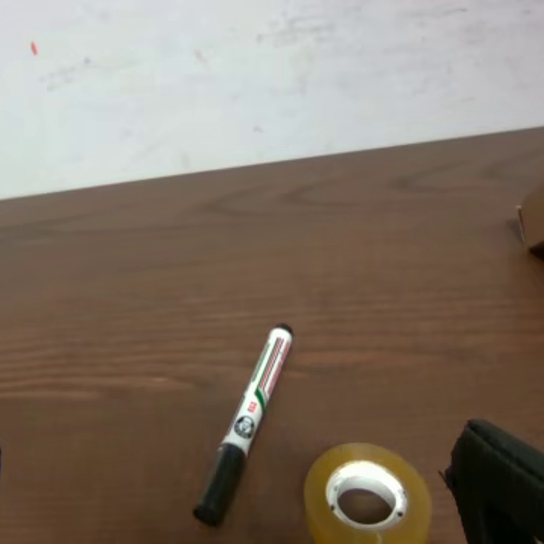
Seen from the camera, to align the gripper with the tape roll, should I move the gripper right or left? right
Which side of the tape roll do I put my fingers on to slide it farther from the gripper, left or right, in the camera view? left
